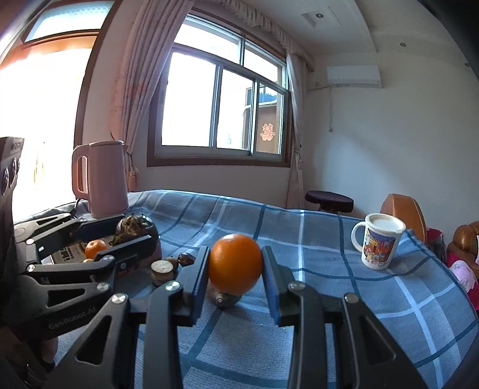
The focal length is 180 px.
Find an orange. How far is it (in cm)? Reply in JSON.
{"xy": [235, 263], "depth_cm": 10.1}
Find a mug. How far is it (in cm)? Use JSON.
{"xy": [379, 244], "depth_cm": 26.6}
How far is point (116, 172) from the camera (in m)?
0.456
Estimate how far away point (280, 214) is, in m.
0.457
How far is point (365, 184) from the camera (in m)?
1.939
